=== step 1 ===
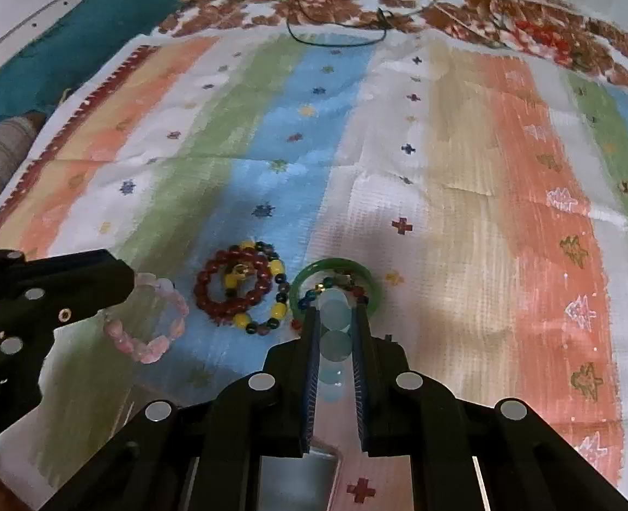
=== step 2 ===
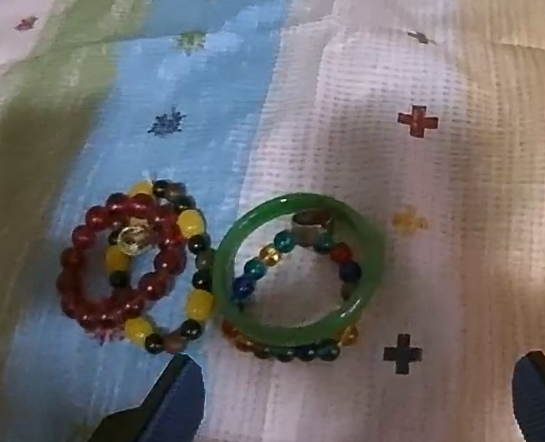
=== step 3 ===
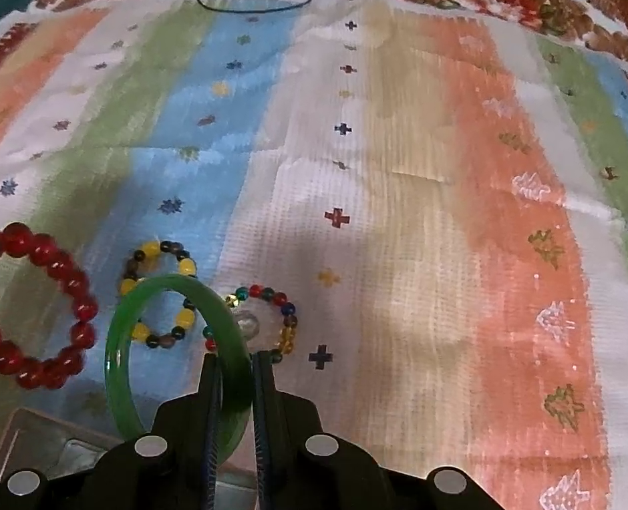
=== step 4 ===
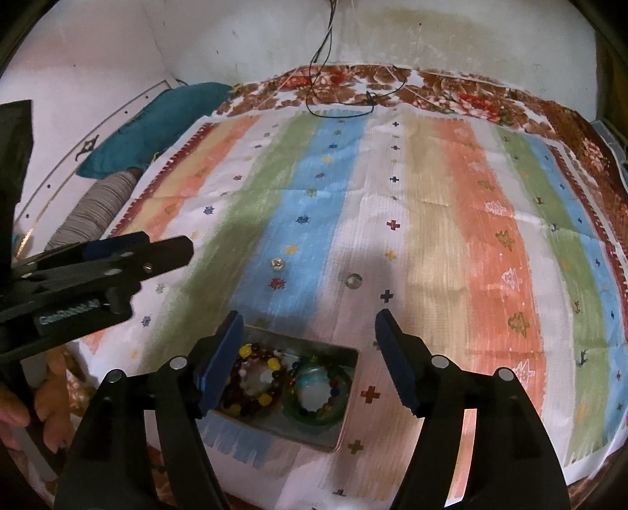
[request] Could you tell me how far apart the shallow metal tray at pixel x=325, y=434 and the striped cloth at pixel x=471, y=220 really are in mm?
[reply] 351
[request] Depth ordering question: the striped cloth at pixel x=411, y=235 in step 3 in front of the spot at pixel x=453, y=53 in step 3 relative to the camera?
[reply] yes
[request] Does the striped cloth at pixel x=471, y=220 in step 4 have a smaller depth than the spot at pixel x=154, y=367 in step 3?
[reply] no
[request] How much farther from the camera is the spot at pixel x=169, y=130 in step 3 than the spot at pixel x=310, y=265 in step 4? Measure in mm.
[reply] 60
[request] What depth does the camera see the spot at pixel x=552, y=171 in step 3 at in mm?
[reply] 372
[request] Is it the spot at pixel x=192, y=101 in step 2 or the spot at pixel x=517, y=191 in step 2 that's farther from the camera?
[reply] spot at pixel x=192, y=101 in step 2
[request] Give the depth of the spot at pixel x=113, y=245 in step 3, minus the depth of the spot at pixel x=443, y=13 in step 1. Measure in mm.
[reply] -245
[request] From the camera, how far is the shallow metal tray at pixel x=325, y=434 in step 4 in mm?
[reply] 191
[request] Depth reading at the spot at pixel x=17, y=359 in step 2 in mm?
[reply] 238
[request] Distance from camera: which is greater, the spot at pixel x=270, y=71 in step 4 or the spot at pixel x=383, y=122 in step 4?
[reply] spot at pixel x=270, y=71 in step 4
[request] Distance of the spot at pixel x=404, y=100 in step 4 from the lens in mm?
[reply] 589
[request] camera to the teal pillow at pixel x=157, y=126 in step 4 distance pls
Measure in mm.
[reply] 638
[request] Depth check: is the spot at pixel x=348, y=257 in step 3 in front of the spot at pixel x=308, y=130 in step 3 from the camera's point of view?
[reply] yes
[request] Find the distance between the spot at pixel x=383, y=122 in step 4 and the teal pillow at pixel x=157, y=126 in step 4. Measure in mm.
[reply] 756
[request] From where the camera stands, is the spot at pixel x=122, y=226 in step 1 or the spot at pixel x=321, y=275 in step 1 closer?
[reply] spot at pixel x=321, y=275 in step 1
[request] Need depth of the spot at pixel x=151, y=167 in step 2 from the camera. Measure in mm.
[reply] 272
